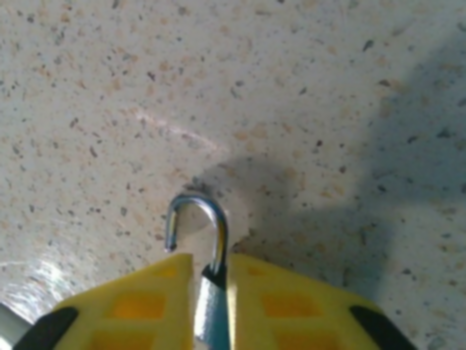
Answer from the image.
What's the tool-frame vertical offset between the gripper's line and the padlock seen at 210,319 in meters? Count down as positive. 0.019
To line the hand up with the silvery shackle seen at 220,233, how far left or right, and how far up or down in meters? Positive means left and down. -0.003, -0.004
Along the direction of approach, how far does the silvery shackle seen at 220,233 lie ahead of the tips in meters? 0.010
